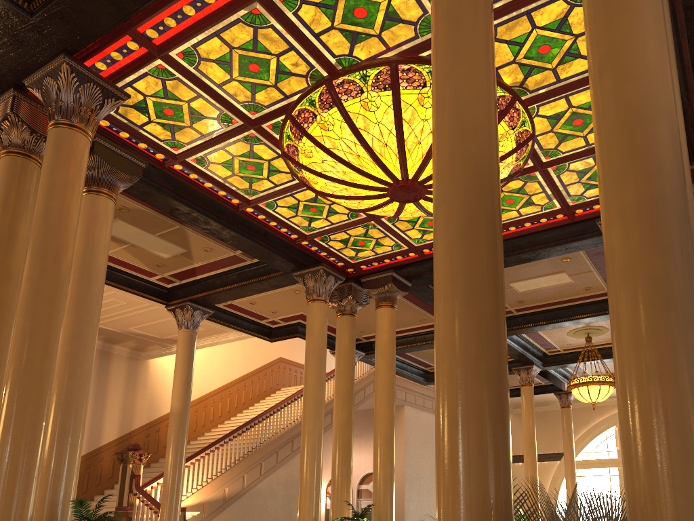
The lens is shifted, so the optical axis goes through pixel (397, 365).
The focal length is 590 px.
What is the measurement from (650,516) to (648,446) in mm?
255

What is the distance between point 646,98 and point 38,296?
4729 millimetres

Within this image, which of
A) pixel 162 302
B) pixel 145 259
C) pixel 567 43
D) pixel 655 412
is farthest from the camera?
pixel 162 302

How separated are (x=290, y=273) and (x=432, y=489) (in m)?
14.0

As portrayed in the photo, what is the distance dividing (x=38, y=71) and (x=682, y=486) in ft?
20.4

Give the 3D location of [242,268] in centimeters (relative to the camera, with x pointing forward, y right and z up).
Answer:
(1040, -268, 172)

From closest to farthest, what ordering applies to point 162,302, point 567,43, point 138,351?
point 567,43 < point 162,302 < point 138,351

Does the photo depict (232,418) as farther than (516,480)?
No

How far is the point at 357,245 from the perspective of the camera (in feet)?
31.5

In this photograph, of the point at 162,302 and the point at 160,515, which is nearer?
the point at 160,515

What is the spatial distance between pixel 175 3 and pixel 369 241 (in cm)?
480

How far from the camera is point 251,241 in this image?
8805mm

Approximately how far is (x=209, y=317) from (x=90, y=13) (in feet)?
25.9

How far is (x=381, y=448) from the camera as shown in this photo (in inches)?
370

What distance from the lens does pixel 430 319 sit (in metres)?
13.3

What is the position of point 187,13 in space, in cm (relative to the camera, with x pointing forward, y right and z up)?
(515, -184, 307)

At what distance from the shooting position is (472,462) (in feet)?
8.37

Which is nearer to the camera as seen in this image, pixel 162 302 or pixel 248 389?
pixel 162 302

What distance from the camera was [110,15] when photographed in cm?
482

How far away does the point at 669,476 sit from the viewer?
2.13 meters

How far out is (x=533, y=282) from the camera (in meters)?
11.2

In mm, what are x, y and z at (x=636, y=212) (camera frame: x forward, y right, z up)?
(2404, 981, 623)

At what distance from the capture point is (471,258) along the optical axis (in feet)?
9.13
